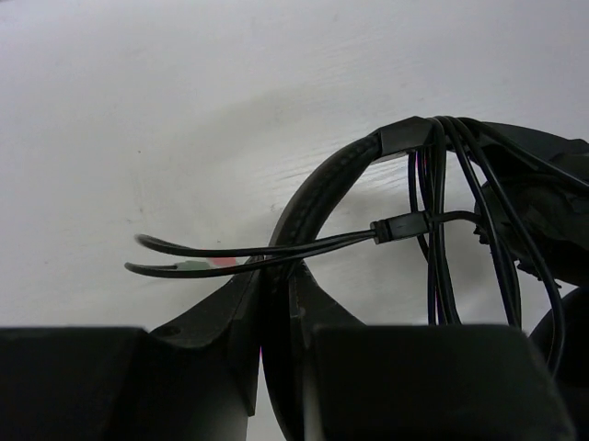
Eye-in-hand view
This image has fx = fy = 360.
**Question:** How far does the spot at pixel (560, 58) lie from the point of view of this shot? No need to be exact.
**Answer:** 0.26 m

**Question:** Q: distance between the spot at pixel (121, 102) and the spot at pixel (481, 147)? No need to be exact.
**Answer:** 0.23 m

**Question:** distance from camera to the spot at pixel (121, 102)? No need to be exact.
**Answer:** 0.25 m

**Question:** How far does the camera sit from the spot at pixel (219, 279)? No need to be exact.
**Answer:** 0.25 m

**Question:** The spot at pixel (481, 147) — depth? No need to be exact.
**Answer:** 0.14 m

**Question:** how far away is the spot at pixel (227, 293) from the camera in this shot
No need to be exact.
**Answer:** 0.10 m

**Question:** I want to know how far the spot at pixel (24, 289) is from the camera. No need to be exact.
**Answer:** 0.24 m

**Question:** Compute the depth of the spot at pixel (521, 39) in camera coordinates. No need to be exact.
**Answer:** 0.26 m

